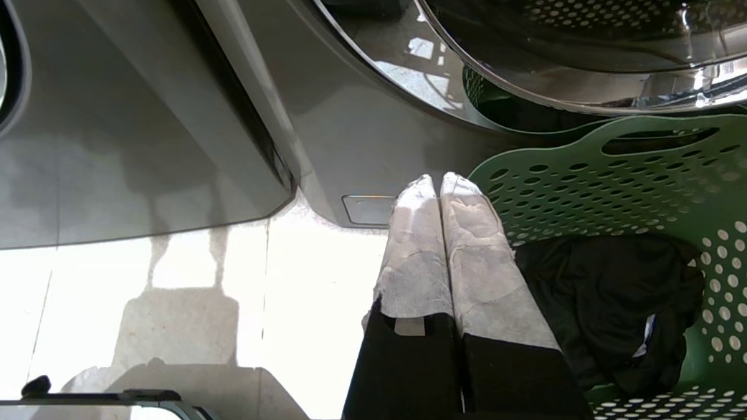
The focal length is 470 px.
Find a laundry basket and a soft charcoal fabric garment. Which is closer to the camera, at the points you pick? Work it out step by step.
Laundry basket: at (746, 191), depth ≈ 51.3 cm
Soft charcoal fabric garment: at (606, 281), depth ≈ 60.1 cm
Comparison: 51.3 < 60.1
Closer to the camera: laundry basket
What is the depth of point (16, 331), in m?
0.673
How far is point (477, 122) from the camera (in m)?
0.406
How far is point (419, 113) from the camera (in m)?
0.396
